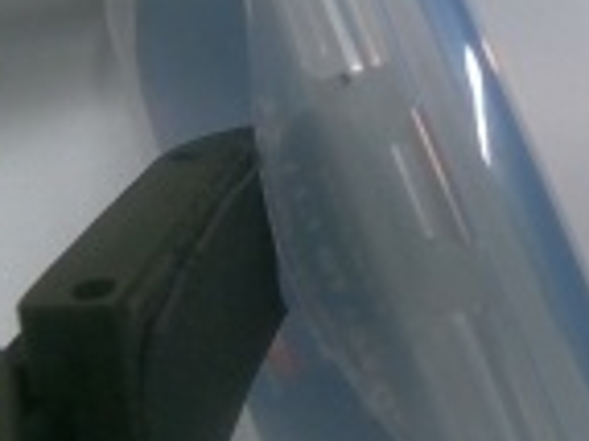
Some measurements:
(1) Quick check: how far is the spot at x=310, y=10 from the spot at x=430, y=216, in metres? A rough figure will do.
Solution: Approximately 0.02 meters.
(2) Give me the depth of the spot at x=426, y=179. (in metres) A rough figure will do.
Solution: Approximately 0.08 meters.
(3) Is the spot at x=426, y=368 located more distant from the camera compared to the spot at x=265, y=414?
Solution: No.
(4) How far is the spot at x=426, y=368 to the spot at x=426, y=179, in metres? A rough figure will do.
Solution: Approximately 0.02 meters.
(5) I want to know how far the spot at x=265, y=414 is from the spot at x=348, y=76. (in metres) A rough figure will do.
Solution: Approximately 0.05 meters.
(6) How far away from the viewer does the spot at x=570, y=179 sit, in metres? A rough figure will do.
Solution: Approximately 0.08 meters.
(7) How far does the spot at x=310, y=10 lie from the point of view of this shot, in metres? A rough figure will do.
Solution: Approximately 0.08 meters.
